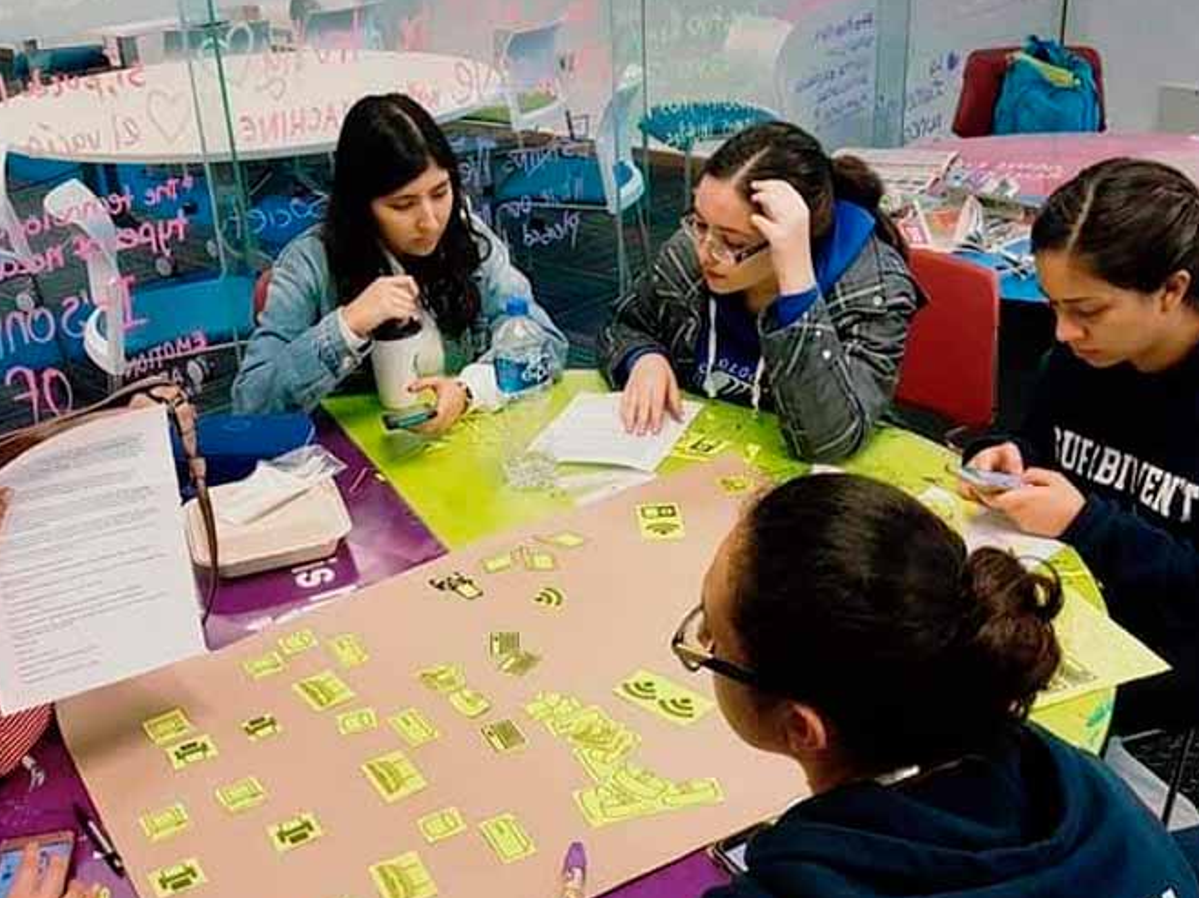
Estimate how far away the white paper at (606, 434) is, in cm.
188.2
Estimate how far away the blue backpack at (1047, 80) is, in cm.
375.0
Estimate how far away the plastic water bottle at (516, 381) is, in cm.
210.9
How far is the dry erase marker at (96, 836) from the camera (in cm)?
118.7
